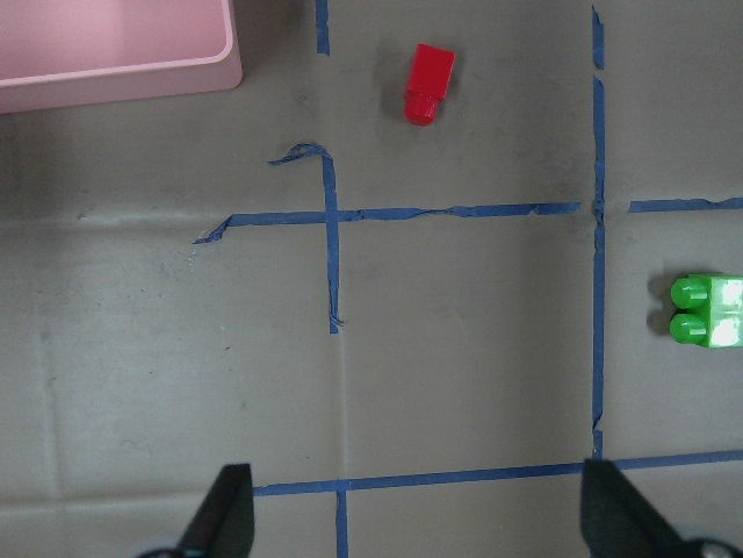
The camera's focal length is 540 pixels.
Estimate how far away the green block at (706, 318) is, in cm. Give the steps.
Actual span ≈ 6.3 cm
Edges: (706, 274), (706, 347)
Apparent span = 347 − 274 = 73 px
Depth = focal length × actual span / apparent span = 540 × 6.3 / 73 = 46.6 cm
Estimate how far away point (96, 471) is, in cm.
46.8
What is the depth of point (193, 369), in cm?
46.6
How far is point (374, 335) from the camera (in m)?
0.47
